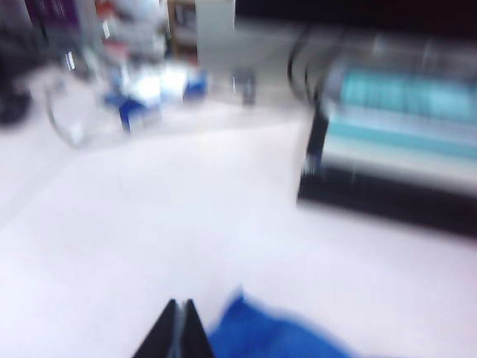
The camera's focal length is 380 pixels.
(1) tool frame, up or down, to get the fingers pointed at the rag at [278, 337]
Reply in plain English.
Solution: For pointing at the rag at [278, 337], the required vertical shift in the gripper's own frame is down.
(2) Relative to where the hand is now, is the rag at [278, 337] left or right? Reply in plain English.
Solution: To line up with the rag at [278, 337], the gripper must shift right.
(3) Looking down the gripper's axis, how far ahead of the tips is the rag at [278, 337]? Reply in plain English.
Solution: The approach depth from the fingertips to the rag at [278, 337] is about 0.112 m.
